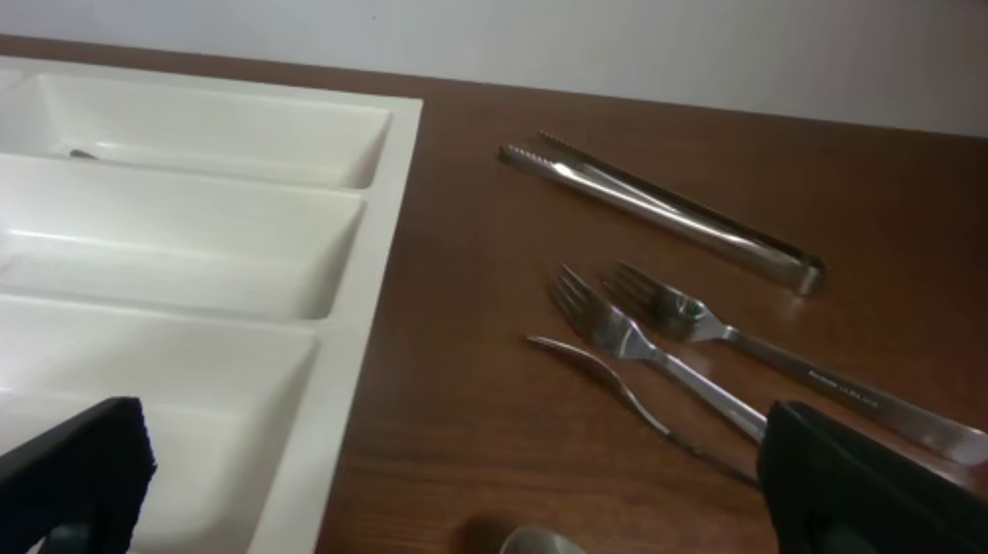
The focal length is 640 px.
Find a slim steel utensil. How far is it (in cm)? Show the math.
Position in the image: (574, 168)
Opposite edges: (540, 154), (823, 279)
Size in pixels = √((823 − 540)² + (279 − 154)²) = 309 px
Real size ≈ 20.6 cm
Distance = focal length × real size ÷ size in pixels = 640 × 20.6 ÷ 309 = 42.7 cm
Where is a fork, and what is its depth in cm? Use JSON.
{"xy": [675, 310], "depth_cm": 34.4}
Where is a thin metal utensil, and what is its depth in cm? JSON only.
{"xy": [586, 359], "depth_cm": 32.0}
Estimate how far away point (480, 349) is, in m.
0.32
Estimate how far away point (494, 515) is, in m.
0.25
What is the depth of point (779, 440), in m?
0.09
